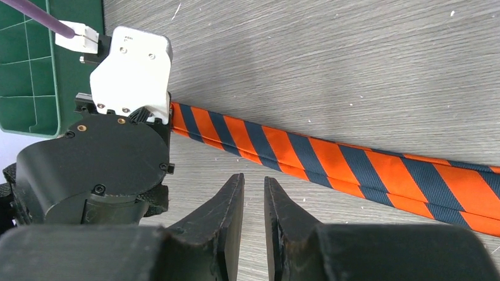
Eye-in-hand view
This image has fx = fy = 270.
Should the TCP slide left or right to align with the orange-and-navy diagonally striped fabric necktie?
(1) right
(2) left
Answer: 1
